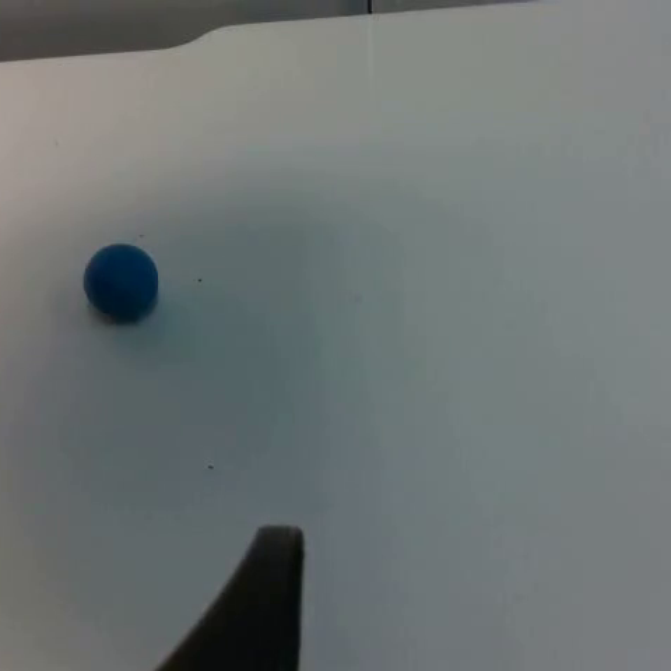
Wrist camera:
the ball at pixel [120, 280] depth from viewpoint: 485 millimetres
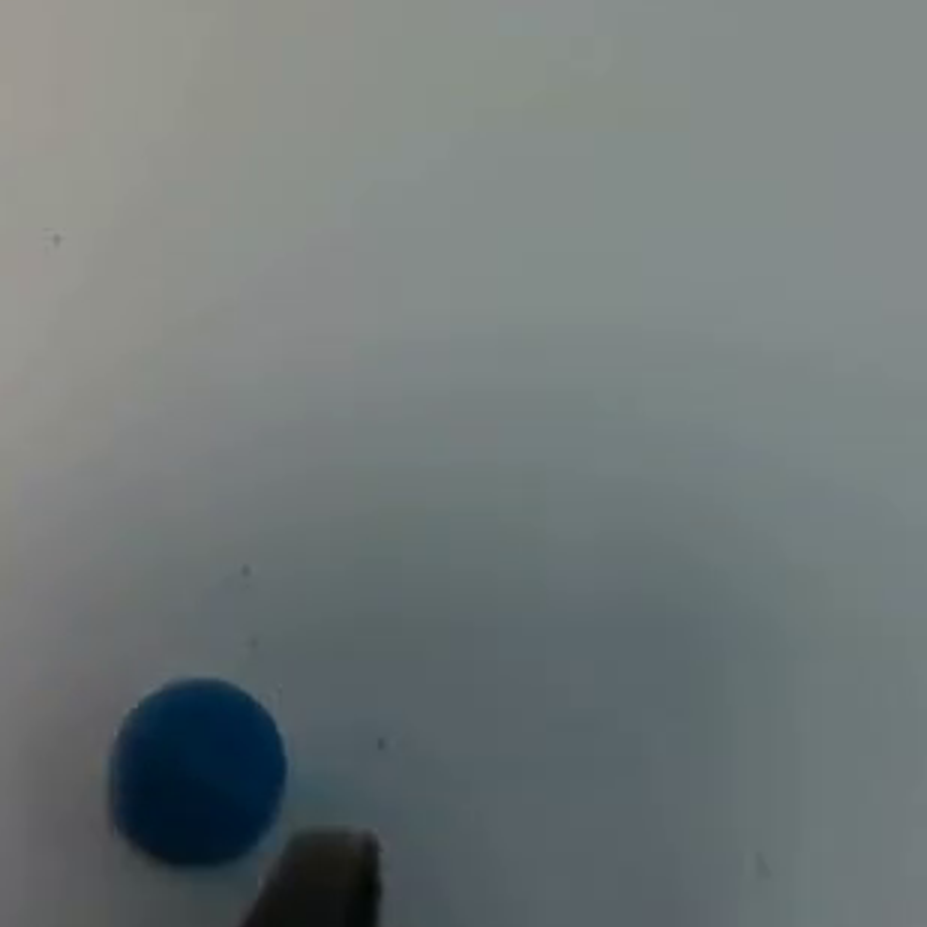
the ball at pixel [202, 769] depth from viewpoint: 423 millimetres
